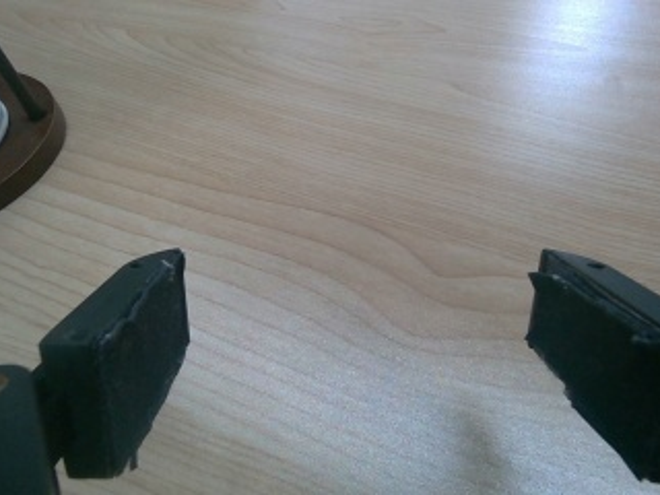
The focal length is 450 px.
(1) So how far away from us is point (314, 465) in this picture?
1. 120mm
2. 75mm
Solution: 1
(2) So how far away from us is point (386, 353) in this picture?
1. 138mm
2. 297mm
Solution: 1
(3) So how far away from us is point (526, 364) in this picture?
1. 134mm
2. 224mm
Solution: 1
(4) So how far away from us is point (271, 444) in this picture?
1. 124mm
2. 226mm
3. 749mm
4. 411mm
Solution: 1
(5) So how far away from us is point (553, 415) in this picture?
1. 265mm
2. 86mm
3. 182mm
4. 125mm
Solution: 4
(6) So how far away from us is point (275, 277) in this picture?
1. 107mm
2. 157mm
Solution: 2
